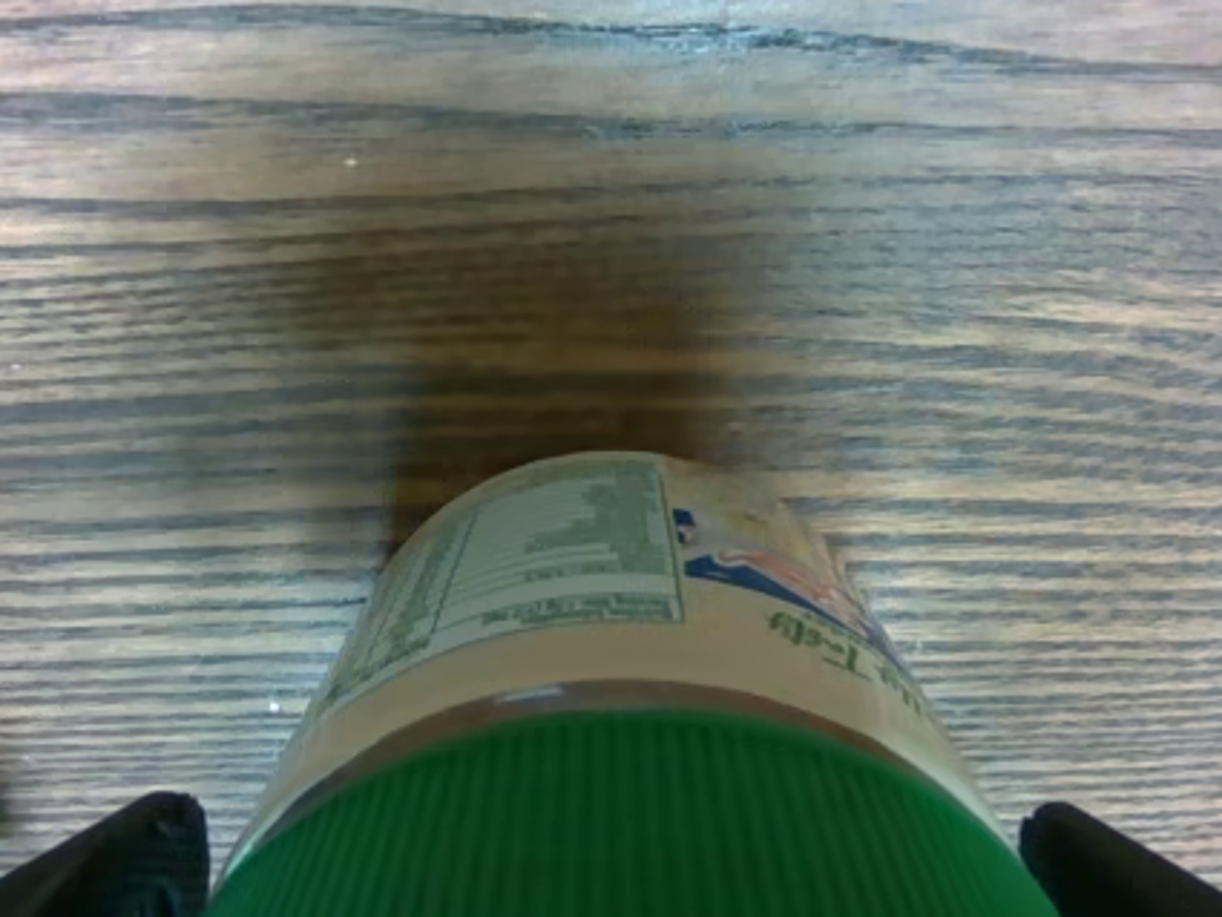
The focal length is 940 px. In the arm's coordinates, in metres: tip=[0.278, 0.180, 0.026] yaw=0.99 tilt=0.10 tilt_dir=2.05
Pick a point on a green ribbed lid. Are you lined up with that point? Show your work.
Green ribbed lid: pixel (616, 866)
Going straight down, the gripper lands at: (606, 678)
Error right in the picture ~ -0.001 m
Error up in the picture ~ 0.028 m, ignoring height (the point only appears below the landing spot because of the viewpoint)
Picture right, in the arm's axes = (cos(yaw), sin(yaw)) = (cos(0.99), sin(0.99)) = (0.549, 0.836)
Picture up, in the arm's axes = (-sin(yaw), cos(yaw)) = (-0.836, 0.549)
Move = error right * picture right + error up * picture up = -0.001 * (0.549, 0.836) + 0.028 * (-0.836, 0.549) = (-0.024, 0.015) m
Goal = tip + move = (0.278, 0.180) + (-0.024, 0.015) = (0.254, 0.195) m
Distance to move = sqrt((-0.024)**2 + 0.015**2) = 0.028 m
Lined up (within 0.02 m)? 0.028 >= 0.02, so no
